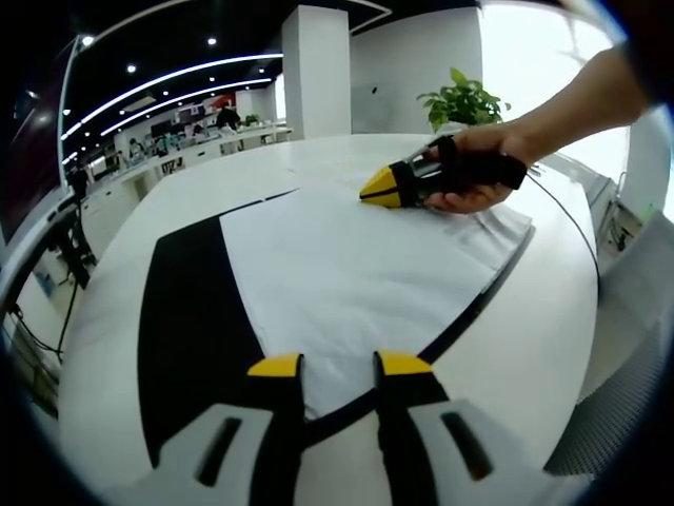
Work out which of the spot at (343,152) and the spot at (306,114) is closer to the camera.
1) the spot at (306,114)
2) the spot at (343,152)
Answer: 2)
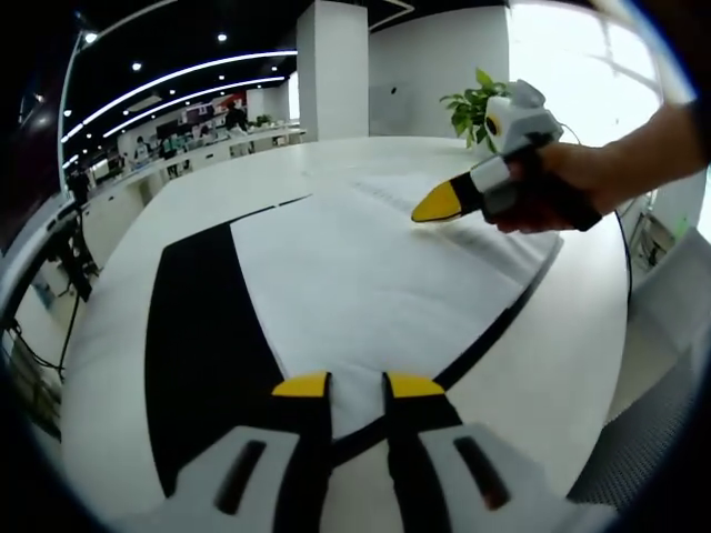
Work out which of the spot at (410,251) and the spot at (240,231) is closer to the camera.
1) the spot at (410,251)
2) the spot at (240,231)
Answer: 1)
